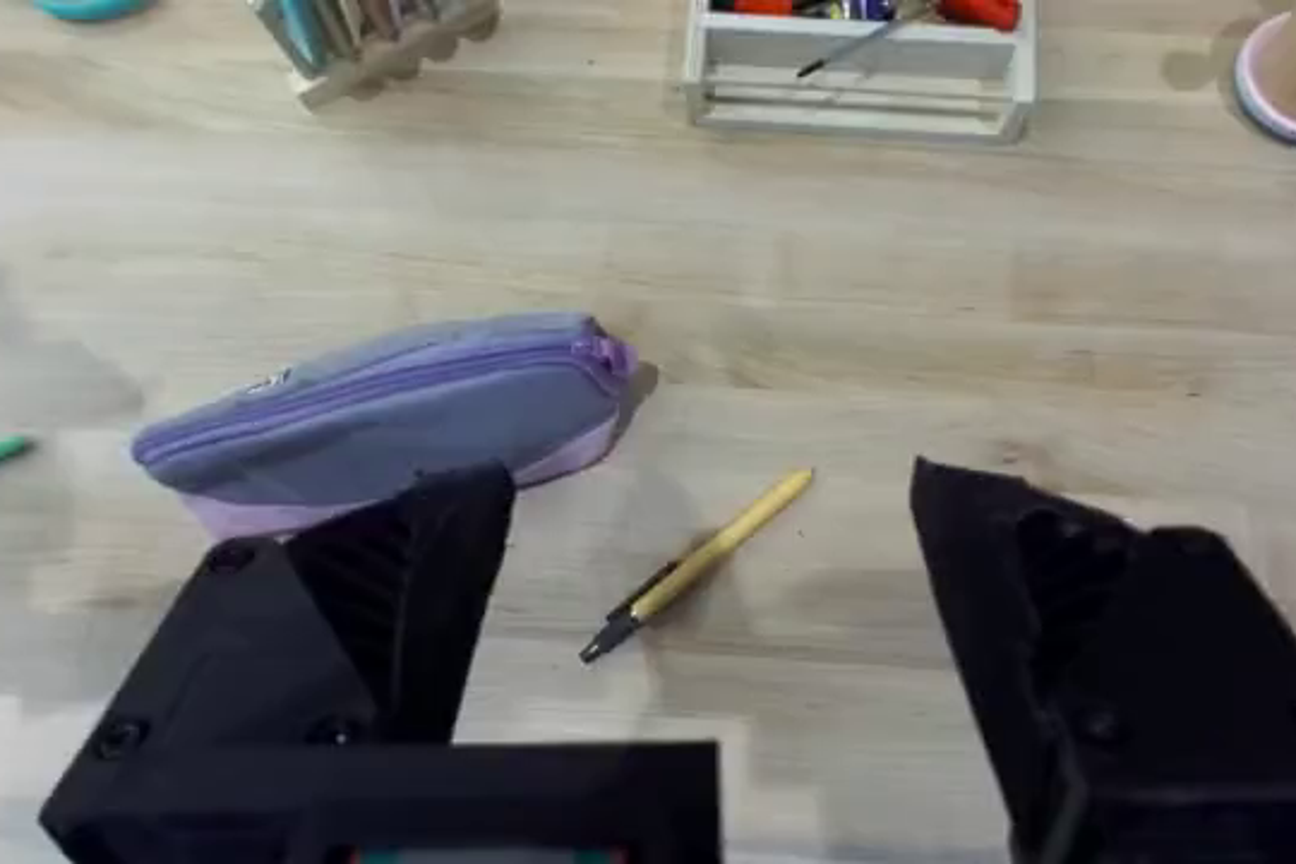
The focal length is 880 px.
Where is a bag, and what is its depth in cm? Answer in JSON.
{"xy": [447, 397], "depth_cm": 37.3}
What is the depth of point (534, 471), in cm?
43.8
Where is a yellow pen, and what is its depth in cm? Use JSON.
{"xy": [682, 574], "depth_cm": 43.4}
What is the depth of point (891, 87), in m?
0.491
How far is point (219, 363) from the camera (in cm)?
47.8
